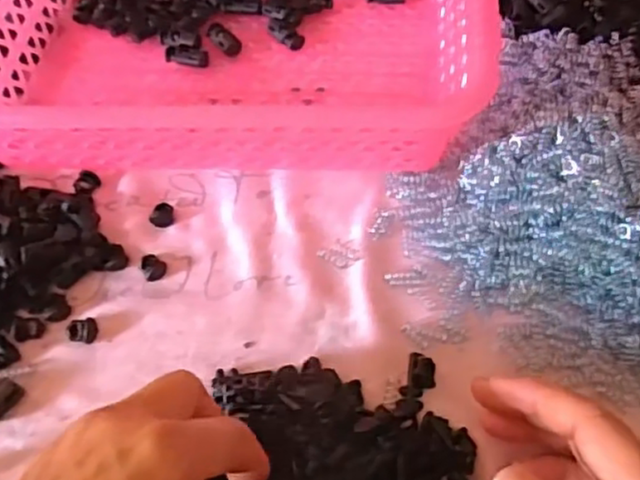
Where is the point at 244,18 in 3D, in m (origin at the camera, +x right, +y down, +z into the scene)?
(-0.050, -0.150, 0.455)

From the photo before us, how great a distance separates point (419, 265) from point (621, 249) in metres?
0.10

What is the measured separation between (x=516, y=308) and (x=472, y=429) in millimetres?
65

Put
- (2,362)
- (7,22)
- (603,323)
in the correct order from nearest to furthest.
(603,323), (2,362), (7,22)

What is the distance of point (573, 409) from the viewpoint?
0.816 feet

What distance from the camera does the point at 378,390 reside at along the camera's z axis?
32.5cm

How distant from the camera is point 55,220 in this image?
38.6cm

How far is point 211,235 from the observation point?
1.252 ft

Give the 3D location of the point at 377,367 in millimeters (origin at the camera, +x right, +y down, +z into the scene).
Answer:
(29, 63, 330)

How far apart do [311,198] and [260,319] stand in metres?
0.08

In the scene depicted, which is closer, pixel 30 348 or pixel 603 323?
pixel 603 323

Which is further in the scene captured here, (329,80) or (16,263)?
(329,80)

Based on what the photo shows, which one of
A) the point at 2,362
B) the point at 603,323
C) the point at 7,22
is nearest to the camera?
the point at 603,323

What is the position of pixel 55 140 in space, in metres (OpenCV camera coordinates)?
(-0.139, -0.053, 0.371)

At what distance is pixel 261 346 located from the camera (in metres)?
0.35

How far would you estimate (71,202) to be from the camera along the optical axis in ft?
1.25

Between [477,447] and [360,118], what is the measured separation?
171 mm

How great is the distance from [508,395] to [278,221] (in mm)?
166

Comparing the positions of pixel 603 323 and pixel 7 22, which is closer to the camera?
pixel 603 323

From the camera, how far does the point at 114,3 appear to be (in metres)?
0.47

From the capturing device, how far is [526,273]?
33.2 centimetres

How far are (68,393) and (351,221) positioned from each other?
0.17 meters

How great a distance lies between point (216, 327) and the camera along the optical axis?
35.5cm
